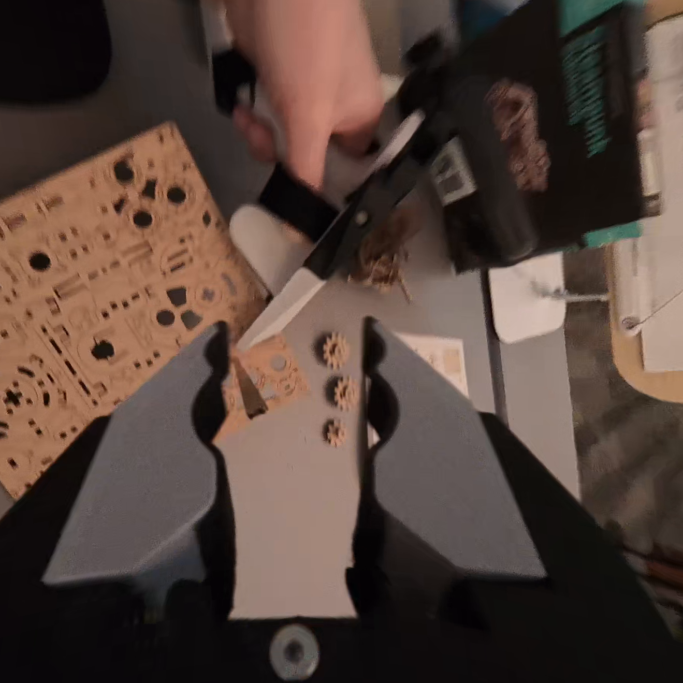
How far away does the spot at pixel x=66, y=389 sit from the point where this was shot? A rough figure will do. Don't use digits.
nine inches
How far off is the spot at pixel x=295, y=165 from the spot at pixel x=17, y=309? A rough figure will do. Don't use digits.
six inches
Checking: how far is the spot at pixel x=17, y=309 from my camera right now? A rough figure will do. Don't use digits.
eight inches
